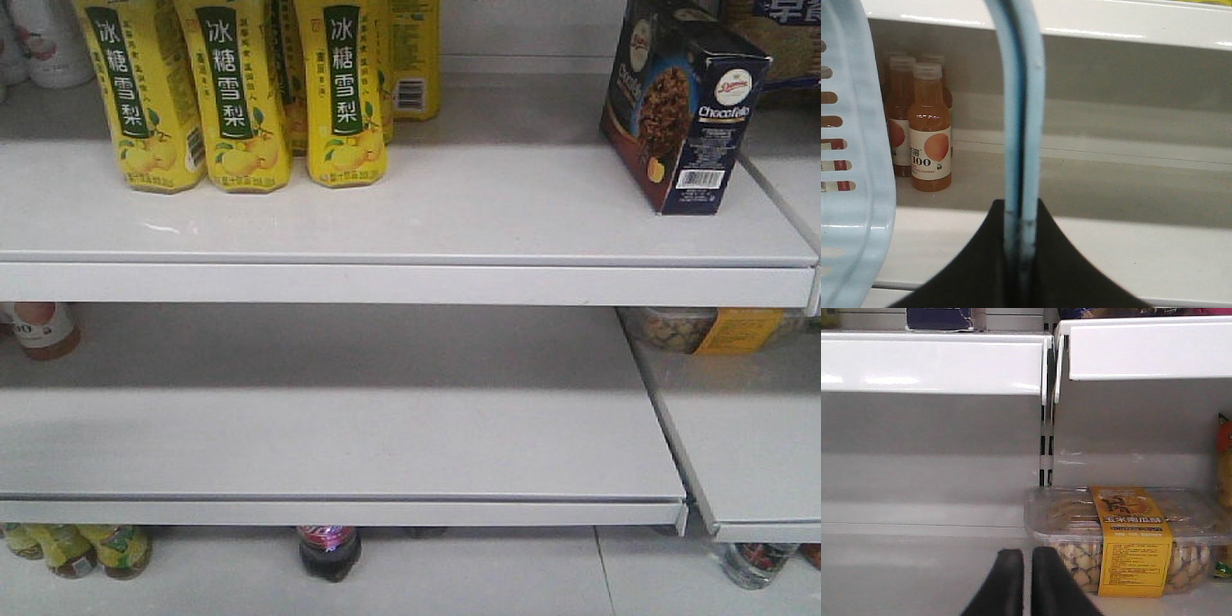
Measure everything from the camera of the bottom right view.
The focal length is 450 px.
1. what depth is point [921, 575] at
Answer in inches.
22.1 inches
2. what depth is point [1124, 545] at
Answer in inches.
18.6 inches
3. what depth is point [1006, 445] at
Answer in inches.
24.1 inches
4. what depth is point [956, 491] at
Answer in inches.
25.0 inches
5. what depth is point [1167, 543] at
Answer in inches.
18.6 inches
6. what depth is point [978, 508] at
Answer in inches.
25.3 inches
